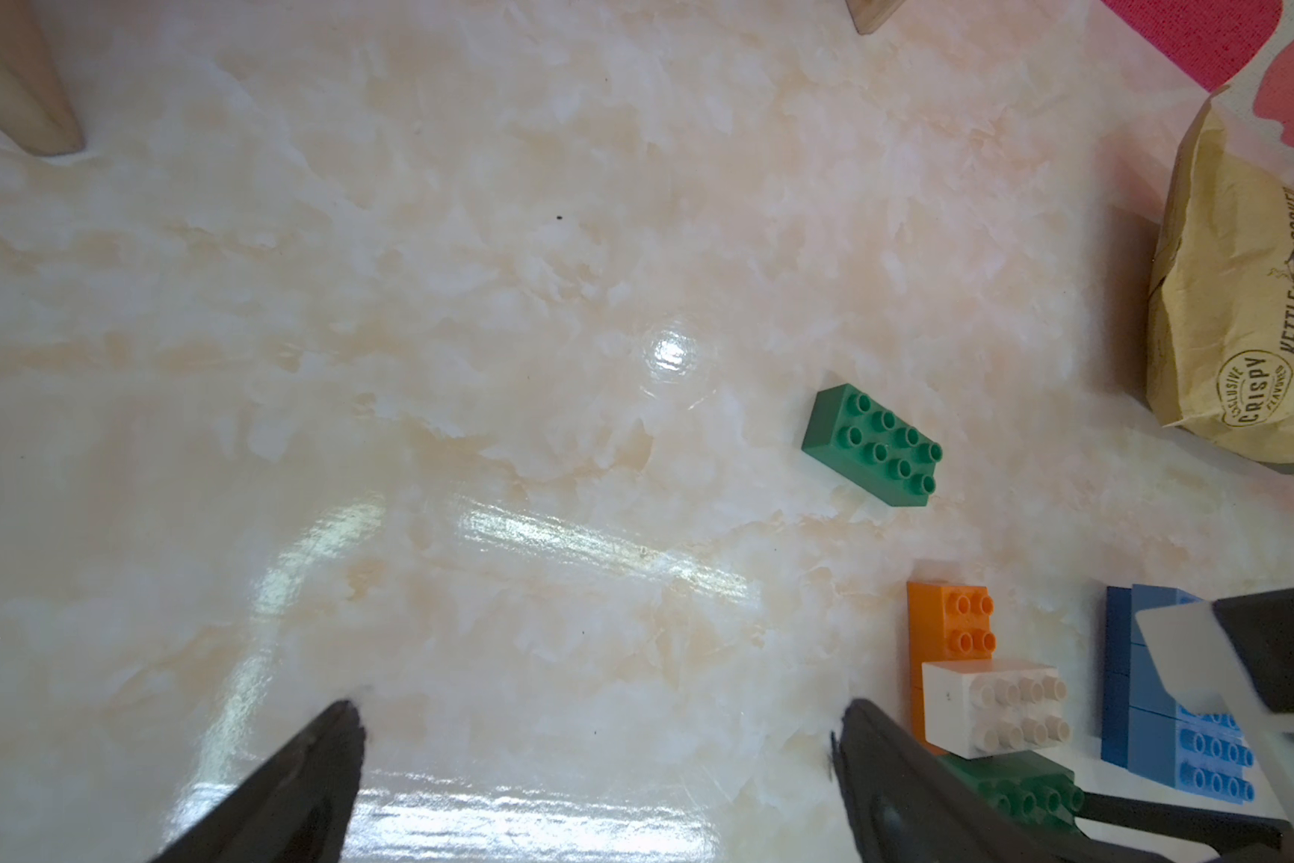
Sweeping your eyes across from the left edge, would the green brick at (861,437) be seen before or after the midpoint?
after
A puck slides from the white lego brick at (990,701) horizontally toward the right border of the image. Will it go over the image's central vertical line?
no
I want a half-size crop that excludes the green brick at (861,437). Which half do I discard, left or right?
right
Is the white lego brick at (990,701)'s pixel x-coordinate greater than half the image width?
yes
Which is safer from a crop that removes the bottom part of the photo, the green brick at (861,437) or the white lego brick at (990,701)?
the green brick
